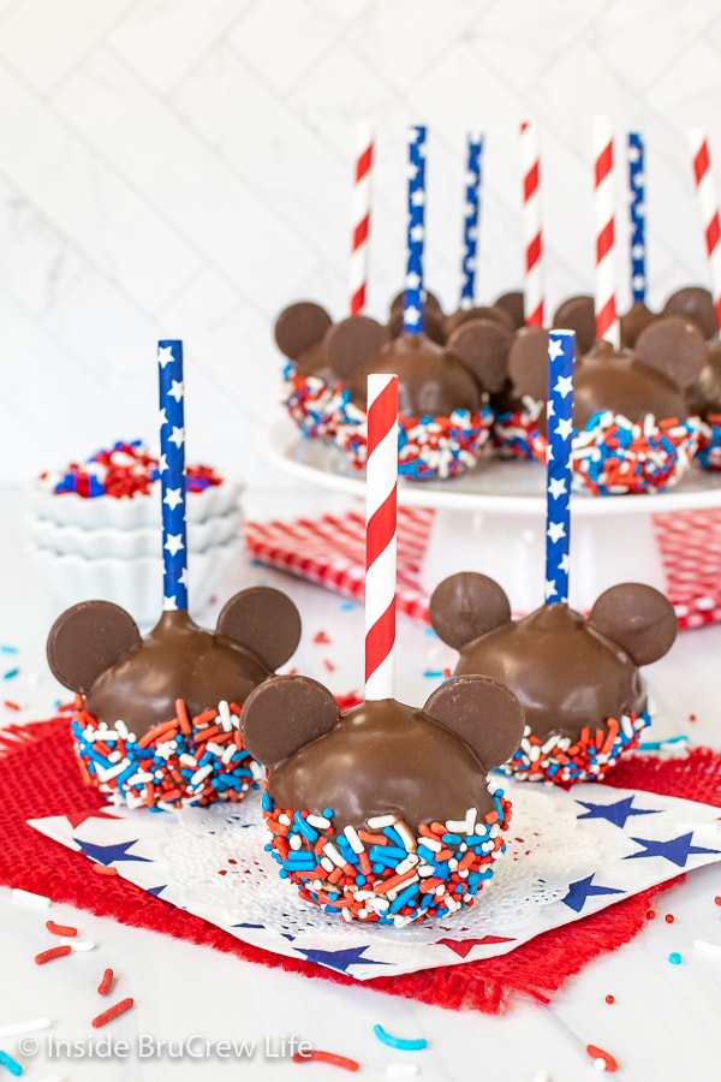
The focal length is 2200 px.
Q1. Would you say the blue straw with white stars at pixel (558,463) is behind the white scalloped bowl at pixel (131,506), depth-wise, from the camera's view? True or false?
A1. false

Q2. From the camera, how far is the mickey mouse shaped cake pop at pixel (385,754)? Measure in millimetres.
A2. approximately 438 mm

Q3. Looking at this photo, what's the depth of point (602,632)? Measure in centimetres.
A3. approximately 52 cm

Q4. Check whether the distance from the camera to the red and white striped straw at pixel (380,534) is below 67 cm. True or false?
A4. true

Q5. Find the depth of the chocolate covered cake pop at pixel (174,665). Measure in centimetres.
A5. approximately 49 cm

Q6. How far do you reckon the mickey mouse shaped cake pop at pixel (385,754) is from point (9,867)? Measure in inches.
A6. approximately 4 in

